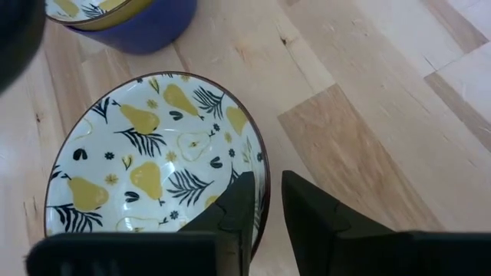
With respect to the fingers, the patterned mini bowl at pixel x=84, y=12 is located on the left.
The gripper's remaining advance to be level with the patterned mini bowl at pixel x=84, y=12 is 13 centimetres.
Pointing the fingers straight at the solid blue mini bowl at pixel x=143, y=34 calls for a shift of 9 centimetres to the left and 7 centimetres up.
The solid blue mini bowl at pixel x=143, y=34 lies at roughly 18 centimetres from the camera.
Relative to where the jaws point in the wrist view, the patterned mini bowl at pixel x=84, y=12 is 9 centimetres up.
